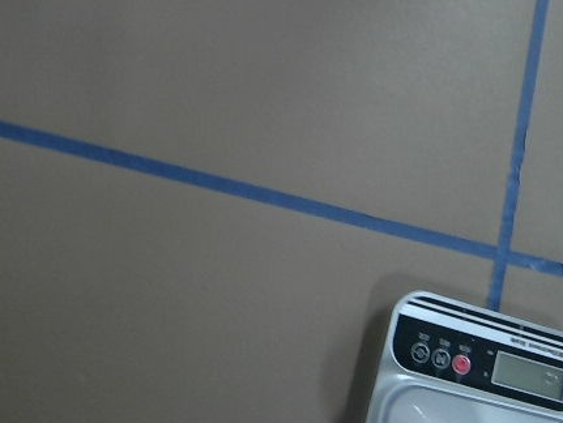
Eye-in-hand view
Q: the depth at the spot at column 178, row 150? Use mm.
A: 392 mm
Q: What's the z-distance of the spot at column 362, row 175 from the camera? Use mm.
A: 415 mm
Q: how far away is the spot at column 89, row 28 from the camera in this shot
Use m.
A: 0.386 m
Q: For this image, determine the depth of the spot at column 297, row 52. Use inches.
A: 16.2 in
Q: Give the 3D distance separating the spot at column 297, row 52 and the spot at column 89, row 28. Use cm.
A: 13.6 cm
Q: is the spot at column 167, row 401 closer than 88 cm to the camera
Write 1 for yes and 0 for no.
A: 1
